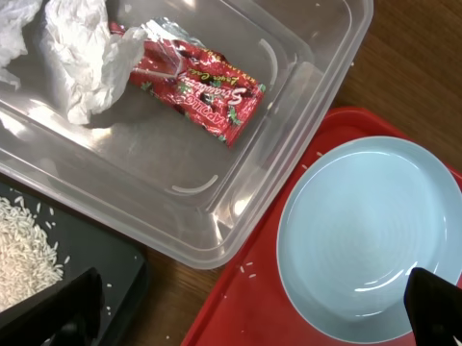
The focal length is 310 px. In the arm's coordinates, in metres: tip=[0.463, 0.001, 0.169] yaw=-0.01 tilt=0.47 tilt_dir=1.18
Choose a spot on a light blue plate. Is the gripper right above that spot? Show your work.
Light blue plate: pixel (374, 221)
Going straight down, the gripper lands at: (229, 232)
Gap right in the image: about 0.146 m
Gap up in the image: about -0.015 m, ignoring height (the point only appears above the landing spot because of the viewpoint)
Image right, in the arm's axes = (cos(yaw), sin(yaw)) = (cos(-0.01), sin(-0.01)) = (1.000, -0.010)
Image up, in the arm's axes = (-sin(yaw), cos(yaw)) = (0.010, 1.000)
Move = gap right * image right + gap up * image up = 0.146 * (1.000, -0.010) + (-0.015) * (0.010, 1.000) = (0.146, -0.016) m
Target = tip + move = (0.463, 0.001) + (0.146, -0.016) = (0.609, -0.015) m
Distance to move = sqrt(0.146^2 + (-0.016)^2) = 0.147 m
Lined up (within 0.02 m)? 0.147 >= 0.02, so no
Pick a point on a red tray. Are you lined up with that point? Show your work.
Red tray: pixel (248, 316)
Going straight down, the gripper lands at: (229, 232)
Gap right in the image: about 0.027 m
Gap up in the image: about -0.098 m
Image right, in the arm's axes = (cos(yaw), sin(yaw)) = (cos(-0.01), sin(-0.01)) = (1.000, -0.010)
Image up, in the arm's axes = (-sin(yaw), cos(yaw)) = (0.010, 1.000)
Move = gap right * image right + gap up * image up = 0.027 * (1.000, -0.010) + (-0.098) * (0.010, 1.000) = (0.026, -0.098) m
Target = tip + move = (0.463, 0.001) + (0.026, -0.098) = (0.489, -0.097) m
Distance to move = sqrt(0.026^2 + (-0.098)^2) = 0.101 m
Lined up (within 0.02 m)? 0.101 >= 0.02, so no
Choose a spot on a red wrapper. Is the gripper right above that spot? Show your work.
Red wrapper: pixel (184, 73)
Going straight down, the gripper lands at: (229, 232)
Gap right in the image: about -0.028 m
Gap up in the image: about 0.106 m
Image right, in the arm's axes = (cos(yaw), sin(yaw)) = (cos(-0.01), sin(-0.01)) = (1.000, -0.010)
Image up, in the arm's axes = (-sin(yaw), cos(yaw)) = (0.010, 1.000)
Move = gap right * image right + gap up * image up = -0.028 * (1.000, -0.010) + 0.106 * (0.010, 1.000) = (-0.027, 0.106) m
Target = tip + move = (0.463, 0.001) + (-0.027, 0.106) = (0.436, 0.107) m
Distance to move = sqrt((-0.027)^2 + 0.106^2) = 0.109 m
Lined up (within 0.02 m)? 0.109 >= 0.02, so no
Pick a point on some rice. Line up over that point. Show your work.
Rice: pixel (2, 258)
Going straight down, the gripper lands at: (229, 232)
Gap right in the image: about -0.167 m
Gap up in the image: about -0.036 m
Image right, in the arm's axes = (cos(yaw), sin(yaw)) = (cos(-0.01), sin(-0.01)) = (1.000, -0.010)
Image up, in the arm's axes = (-sin(yaw), cos(yaw)) = (0.010, 1.000)
Move = gap right * image right + gap up * image up = -0.167 * (1.000, -0.010) + (-0.036) * (0.010, 1.000) = (-0.167, -0.034) m
Target = tip + move = (0.463, 0.001) + (-0.167, -0.034) = (0.296, -0.033) m
Distance to move = sqrt((-0.167)^2 + (-0.034)^2) = 0.170 m
Already lined up (within 0.02 m)? 0.170 >= 0.02, so no
